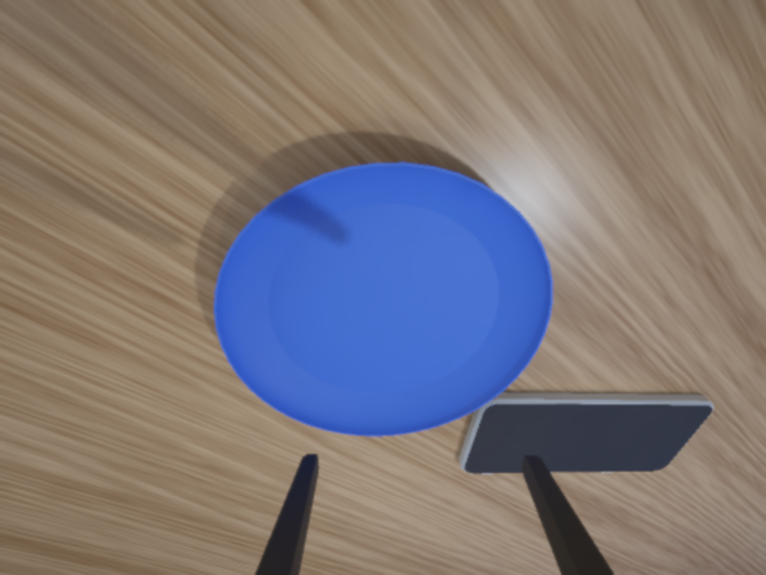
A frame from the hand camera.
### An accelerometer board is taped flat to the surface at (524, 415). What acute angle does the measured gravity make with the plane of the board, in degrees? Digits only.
90

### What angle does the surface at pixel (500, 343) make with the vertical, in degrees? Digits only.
64

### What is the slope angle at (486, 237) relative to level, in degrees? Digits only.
23

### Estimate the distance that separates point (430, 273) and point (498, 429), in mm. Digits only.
125

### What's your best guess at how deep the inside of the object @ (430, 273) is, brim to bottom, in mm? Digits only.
14

